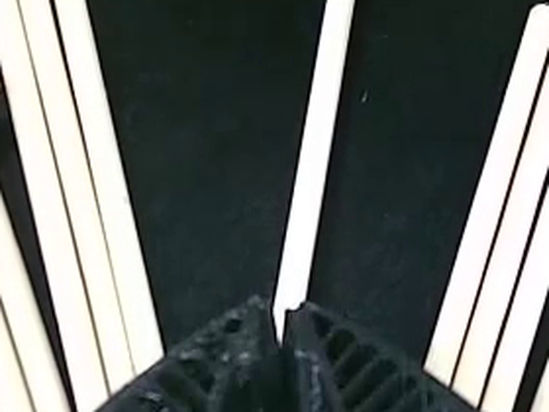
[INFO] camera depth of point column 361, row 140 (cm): 17.7
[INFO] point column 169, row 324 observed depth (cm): 17.0
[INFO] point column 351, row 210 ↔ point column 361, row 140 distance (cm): 1.5
